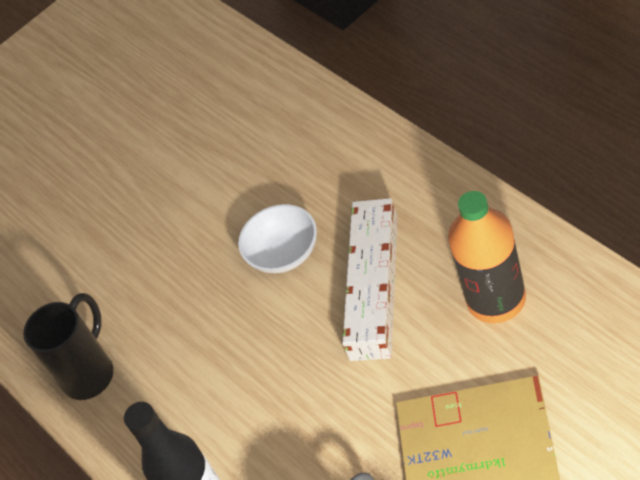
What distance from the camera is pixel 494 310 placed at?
4.936 ft

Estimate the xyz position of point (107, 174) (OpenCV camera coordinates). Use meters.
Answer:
(-0.282, -0.087, 1.802)

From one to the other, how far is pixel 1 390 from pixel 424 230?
1.086 m

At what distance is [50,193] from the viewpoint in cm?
180.7

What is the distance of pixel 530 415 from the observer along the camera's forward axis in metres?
1.432

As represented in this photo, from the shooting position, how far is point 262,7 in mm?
2833

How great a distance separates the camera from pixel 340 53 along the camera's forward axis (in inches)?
106.35

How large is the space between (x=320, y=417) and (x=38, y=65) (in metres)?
0.755

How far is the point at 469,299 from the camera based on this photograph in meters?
1.509

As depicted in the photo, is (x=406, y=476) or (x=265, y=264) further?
(x=265, y=264)

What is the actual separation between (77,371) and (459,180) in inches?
20.08

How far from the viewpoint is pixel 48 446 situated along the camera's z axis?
2322mm

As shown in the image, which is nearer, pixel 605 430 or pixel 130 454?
pixel 605 430

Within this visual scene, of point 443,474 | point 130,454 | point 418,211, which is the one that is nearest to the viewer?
point 443,474

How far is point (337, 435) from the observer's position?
4.891 feet

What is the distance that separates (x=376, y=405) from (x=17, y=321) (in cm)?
48.6

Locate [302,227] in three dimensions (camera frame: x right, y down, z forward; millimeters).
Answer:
(-21, -15, 1657)
